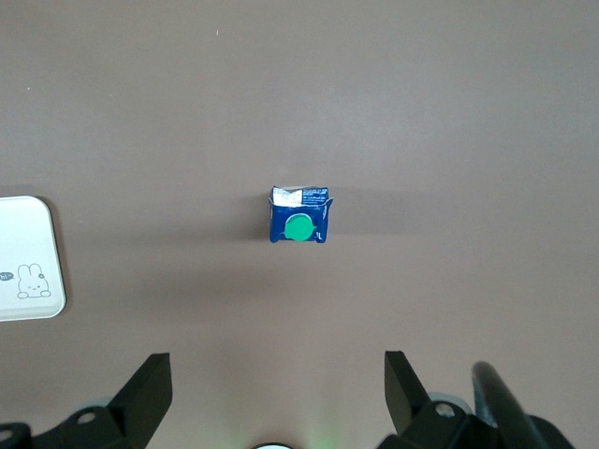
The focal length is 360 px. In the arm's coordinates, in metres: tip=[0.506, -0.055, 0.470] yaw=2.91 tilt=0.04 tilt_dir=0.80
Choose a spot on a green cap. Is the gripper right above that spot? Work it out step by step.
Green cap: pixel (298, 224)
Where the gripper would land: (294, 242)
Gap right in the picture ≈ 0.005 m
Gap up in the picture ≈ 0.022 m
Picture right, in the arm's axes = (cos(yaw), sin(yaw)) = (cos(2.91), sin(2.91)) = (-0.973, 0.230)
Picture up, in the arm's axes = (-sin(yaw), cos(yaw)) = (-0.230, -0.973)
Move = gap right × picture right + gap up × picture up = 0.005 × (-0.973, 0.230) + 0.022 × (-0.230, -0.973) = (-0.010, -0.020) m
New position = tip + move = (0.506, -0.055) + (-0.010, -0.020) = (0.496, -0.075) m
Length of the move = √((-0.010)² + (-0.020)²) = 0.022 m
Lined up (within 0.02 m)? 0.022 ≥ 0.02, so no
